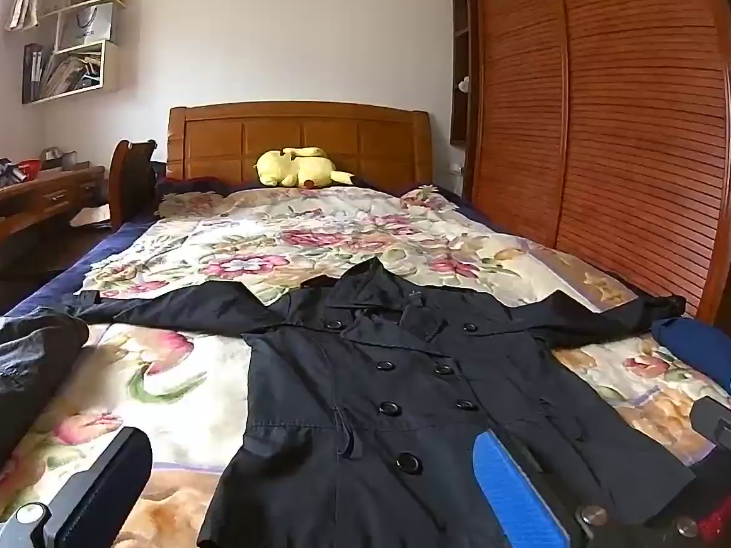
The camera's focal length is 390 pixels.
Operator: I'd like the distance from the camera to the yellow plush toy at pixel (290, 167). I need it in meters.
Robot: about 1.717 m
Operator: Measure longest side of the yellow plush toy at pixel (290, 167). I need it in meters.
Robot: about 0.365 m
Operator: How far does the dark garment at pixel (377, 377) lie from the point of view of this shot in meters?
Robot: about 0.462 m
